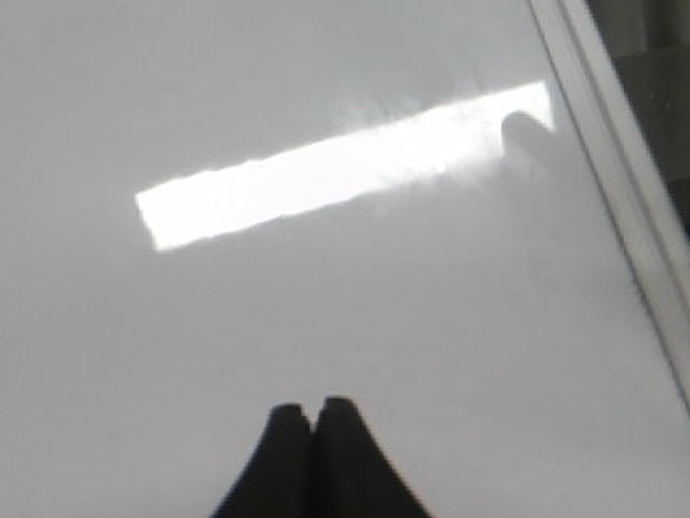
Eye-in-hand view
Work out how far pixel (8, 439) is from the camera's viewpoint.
253 mm from the camera.
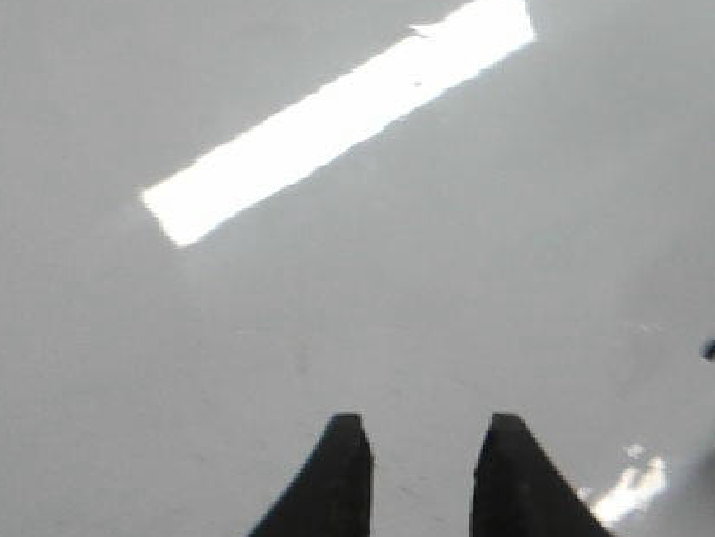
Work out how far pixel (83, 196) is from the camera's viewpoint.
314 mm from the camera.
